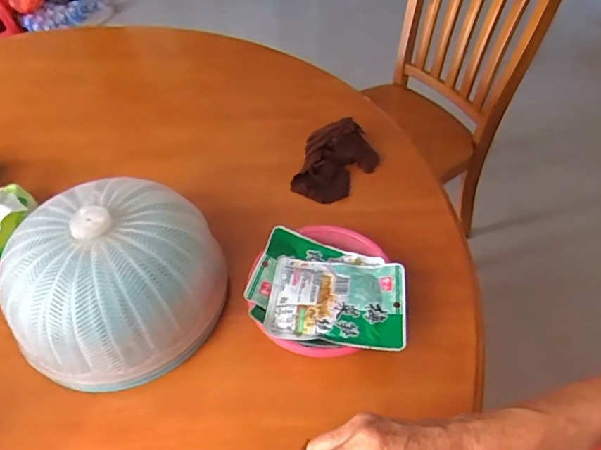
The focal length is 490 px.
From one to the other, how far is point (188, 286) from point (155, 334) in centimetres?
5.9

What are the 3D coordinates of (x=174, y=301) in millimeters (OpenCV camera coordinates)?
(-132, 80, 523)

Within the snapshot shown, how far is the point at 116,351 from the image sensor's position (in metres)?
0.500

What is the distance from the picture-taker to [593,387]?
363mm

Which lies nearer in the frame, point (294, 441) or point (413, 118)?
point (294, 441)

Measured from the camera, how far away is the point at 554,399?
1.182 ft

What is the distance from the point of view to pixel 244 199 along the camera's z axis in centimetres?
73.2

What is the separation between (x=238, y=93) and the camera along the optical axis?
86.4cm

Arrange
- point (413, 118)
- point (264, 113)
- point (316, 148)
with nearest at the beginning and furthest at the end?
point (316, 148), point (264, 113), point (413, 118)

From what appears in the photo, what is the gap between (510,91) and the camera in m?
1.180

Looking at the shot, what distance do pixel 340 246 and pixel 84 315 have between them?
300 millimetres

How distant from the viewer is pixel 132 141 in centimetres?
83.0

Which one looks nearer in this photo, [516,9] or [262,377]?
[262,377]

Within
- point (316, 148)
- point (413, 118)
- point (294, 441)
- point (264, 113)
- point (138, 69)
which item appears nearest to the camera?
point (294, 441)

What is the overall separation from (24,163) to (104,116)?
5.95 inches

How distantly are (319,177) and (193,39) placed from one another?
481 millimetres

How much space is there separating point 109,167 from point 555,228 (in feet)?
4.805

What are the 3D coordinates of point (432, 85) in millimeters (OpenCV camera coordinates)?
(362, -384, 1336)

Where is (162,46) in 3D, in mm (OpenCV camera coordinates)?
(-274, -357, 986)

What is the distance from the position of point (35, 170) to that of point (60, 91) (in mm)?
218

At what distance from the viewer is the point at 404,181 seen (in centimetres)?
73.4

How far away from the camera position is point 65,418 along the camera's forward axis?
0.527m

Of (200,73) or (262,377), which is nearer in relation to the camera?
(262,377)
